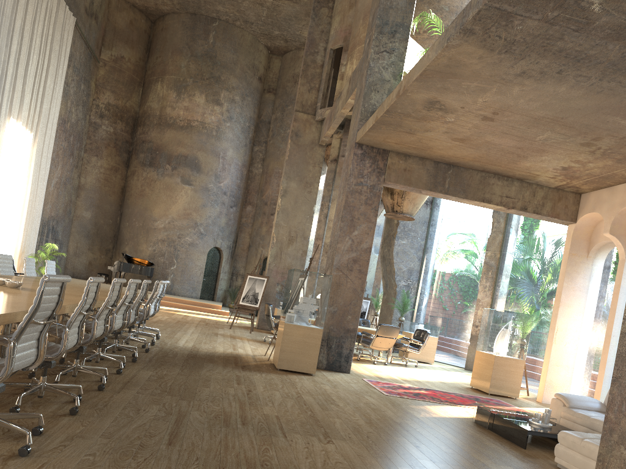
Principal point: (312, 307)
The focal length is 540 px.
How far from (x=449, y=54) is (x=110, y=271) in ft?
66.2

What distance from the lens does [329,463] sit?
152 inches

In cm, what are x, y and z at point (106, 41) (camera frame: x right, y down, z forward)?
(-811, -1047, 2113)

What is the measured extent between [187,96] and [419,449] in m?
20.2

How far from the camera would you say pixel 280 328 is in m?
8.37

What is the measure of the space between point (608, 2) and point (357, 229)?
5203 millimetres

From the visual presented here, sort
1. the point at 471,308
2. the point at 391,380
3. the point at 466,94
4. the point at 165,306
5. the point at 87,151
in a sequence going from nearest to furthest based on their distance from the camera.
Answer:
the point at 466,94 < the point at 391,380 < the point at 165,306 < the point at 87,151 < the point at 471,308

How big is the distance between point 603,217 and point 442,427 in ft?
17.9

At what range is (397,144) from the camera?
8695 millimetres

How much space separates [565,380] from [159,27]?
20869 millimetres

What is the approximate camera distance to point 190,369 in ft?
22.2

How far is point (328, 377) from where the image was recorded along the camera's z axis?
27.2 ft

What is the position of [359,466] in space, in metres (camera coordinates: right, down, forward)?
(0.34, 1.16, 3.91)

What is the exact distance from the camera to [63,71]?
1701 centimetres

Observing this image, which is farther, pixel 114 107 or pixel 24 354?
pixel 114 107

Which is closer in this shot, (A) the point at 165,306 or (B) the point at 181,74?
(A) the point at 165,306

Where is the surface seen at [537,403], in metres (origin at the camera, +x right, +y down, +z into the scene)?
(4.03, 1.73, 9.64)

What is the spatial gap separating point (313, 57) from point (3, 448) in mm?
15283

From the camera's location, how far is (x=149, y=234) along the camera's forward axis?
2160 centimetres

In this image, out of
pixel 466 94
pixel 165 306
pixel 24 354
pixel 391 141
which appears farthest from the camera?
pixel 165 306

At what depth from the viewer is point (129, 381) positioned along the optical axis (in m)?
5.41

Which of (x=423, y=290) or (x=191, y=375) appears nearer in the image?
(x=191, y=375)

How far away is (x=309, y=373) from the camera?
833 centimetres
